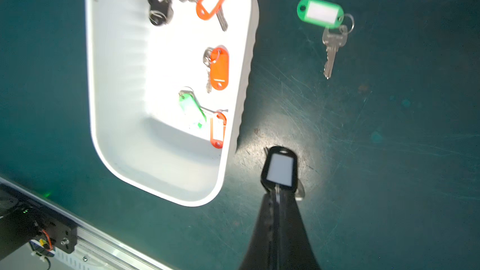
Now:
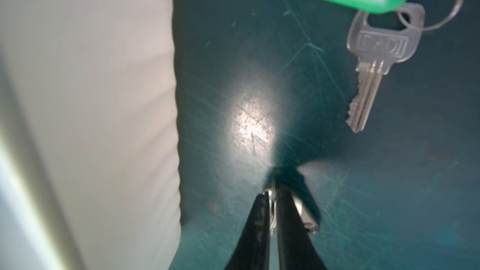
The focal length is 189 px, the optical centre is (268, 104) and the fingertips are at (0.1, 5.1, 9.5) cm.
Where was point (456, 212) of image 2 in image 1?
[379, 120]
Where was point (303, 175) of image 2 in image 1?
[305, 104]
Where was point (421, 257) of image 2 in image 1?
[366, 152]
